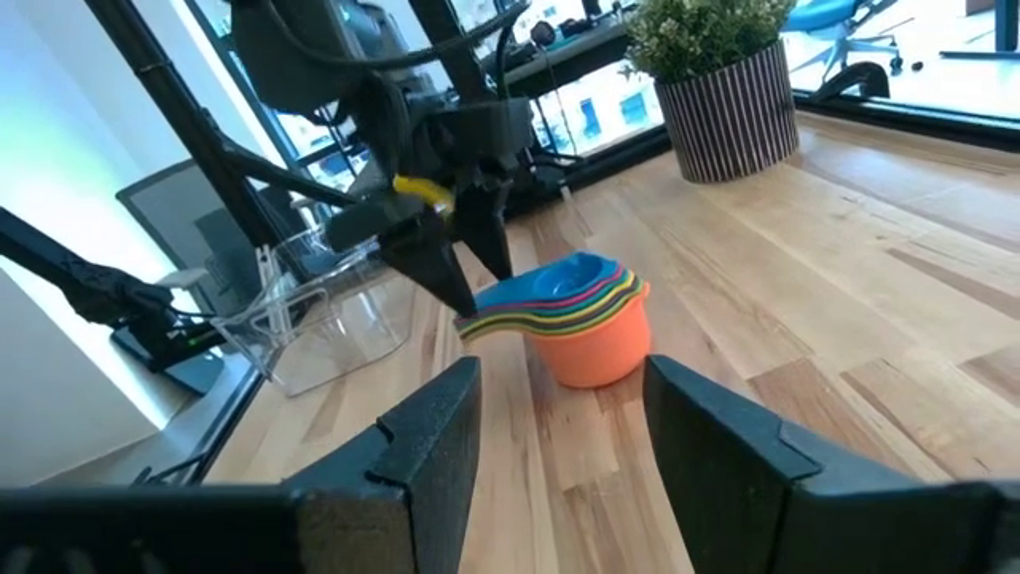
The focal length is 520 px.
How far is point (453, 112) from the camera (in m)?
0.327
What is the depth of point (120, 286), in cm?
77.7
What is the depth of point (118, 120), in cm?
277.9
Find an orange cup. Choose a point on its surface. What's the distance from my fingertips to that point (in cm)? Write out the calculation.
Where the fingertips would meet: at (570, 378), depth ~ 10.9 cm
Orange cup: at (593, 357), depth ~ 34.6 cm
Forward = object depth - fingertip depth = 34.6 - 10.9 = 23.7 cm
Right of the fingertips ~ 3.9 cm
Down from the fingertips ~ 2.7 cm
Total distance = sqrt(forward**2 + right**2 + down**2) = sqrt(23.7**2 + 3.9**2 + 2.7**2) = 24.2 cm
